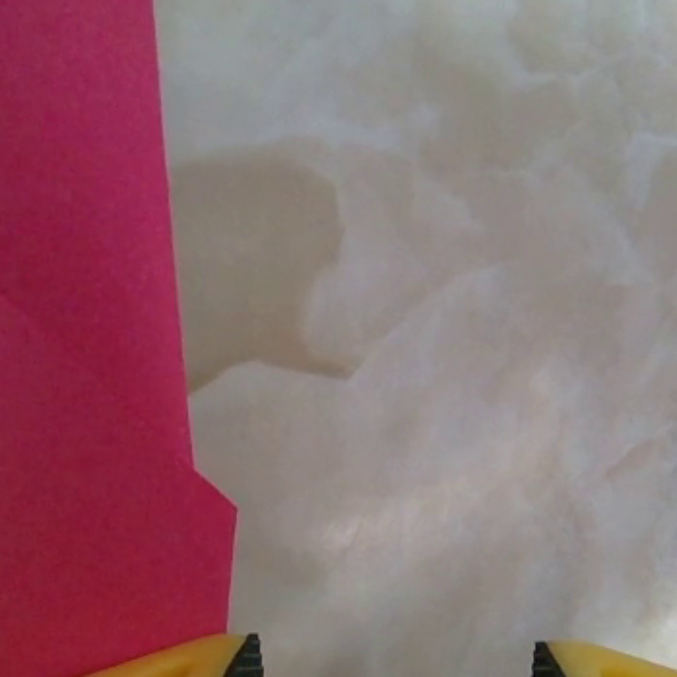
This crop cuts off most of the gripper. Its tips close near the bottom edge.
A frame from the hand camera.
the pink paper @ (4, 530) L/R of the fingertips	left
